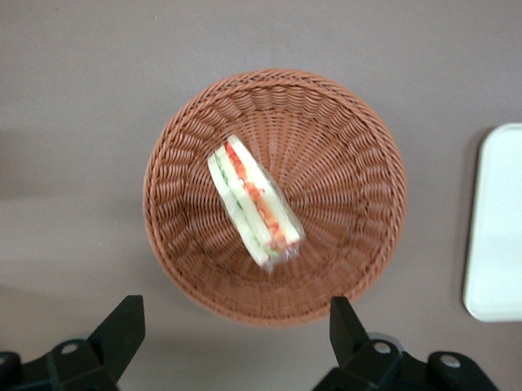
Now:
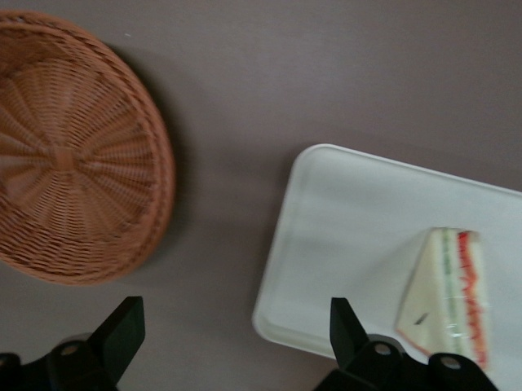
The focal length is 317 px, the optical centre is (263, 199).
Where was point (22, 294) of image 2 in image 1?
[222, 358]
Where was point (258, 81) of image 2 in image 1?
[434, 89]
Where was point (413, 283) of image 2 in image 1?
out of view
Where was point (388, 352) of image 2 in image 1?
on the gripper
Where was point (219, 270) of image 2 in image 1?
[421, 267]
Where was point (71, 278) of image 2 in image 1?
[304, 315]
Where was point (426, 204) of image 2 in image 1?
out of view
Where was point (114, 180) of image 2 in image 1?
[320, 209]
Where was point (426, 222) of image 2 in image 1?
out of view
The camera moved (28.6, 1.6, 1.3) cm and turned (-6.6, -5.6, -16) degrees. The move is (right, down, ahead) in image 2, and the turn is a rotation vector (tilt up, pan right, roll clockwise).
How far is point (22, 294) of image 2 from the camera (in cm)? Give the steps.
In image 1: (222, 358)
Lens distortion: small
Corrected for the turn = (222, 358) rotated by (6.6, 5.6, 16) degrees = (219, 301)
Parallax in x = 219 - 22 = 197 px
Pixels from centre = 219 - 263 = -44 px
Depth = (focal length * move right - pixels from centre * move ahead) / parallax = (317 * 28.6 - (-44) * 1.3) / 197 = (9066.2 - (-57.2)) / 197 = 9123.4 / 197 = 46.3 cm
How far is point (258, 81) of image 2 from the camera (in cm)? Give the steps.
In image 1: (434, 89)
Lens distortion: small
Corrected for the turn = (434, 89) rotated by (6.6, 5.6, 16) degrees = (517, 101)
Parallax in x = 517 - 258 = 259 px
Pixels from centre = 517 - 263 = 254 px
Depth = (focal length * move right - pixels from centre * move ahead) / parallax = (317 * 28.6 - 254 * 1.3) / 259 = (9066.2 - 330.2) / 259 = 8736 / 259 = 33.7 cm
